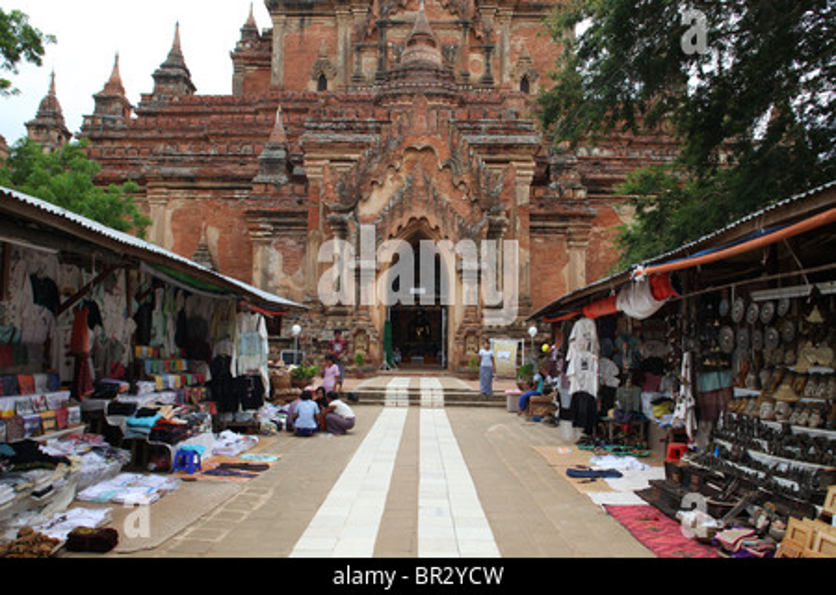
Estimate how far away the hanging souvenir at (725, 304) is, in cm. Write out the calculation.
Edge pixels: (724, 292), (724, 317)
Physical span ≈ 31.5 cm
Span in the image = 317 - 292 = 25 px
Focal length ≈ 660 px
Distance from the camera = focal length · physical span / span in the image = 660 · 31.5 / 25 = 831.6 cm
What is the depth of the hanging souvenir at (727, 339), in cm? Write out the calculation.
Edge pixels: (726, 325), (726, 353)
Physical span ≈ 34.4 cm
Span in the image = 353 - 325 = 28 px
Distance from the camera = focal length · physical span / span in the image = 660 · 34.4 / 28 = 810.9 cm
